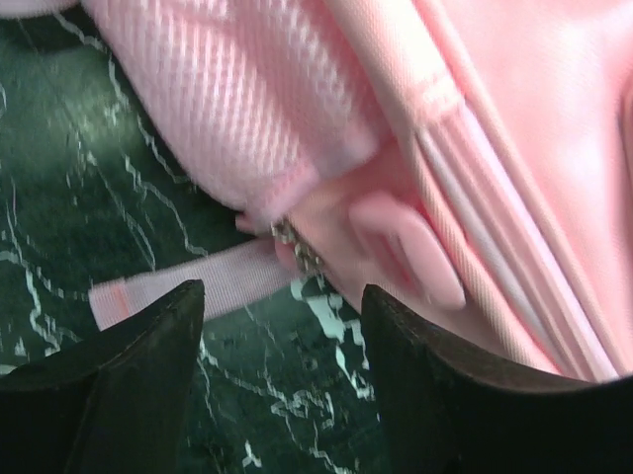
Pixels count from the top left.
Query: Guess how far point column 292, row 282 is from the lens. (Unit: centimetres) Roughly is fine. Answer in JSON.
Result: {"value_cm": 21}
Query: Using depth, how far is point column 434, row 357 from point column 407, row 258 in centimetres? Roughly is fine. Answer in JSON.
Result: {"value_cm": 3}
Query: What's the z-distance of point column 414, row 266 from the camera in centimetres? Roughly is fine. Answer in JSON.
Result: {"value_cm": 11}
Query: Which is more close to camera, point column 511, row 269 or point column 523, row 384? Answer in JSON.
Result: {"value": "point column 523, row 384"}
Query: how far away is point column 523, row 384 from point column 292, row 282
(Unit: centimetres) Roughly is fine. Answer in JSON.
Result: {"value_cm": 15}
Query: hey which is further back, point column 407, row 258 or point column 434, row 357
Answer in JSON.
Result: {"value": "point column 407, row 258"}
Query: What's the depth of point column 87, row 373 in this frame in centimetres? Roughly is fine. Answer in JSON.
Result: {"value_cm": 7}
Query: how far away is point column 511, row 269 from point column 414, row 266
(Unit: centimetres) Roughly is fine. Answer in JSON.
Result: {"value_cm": 2}
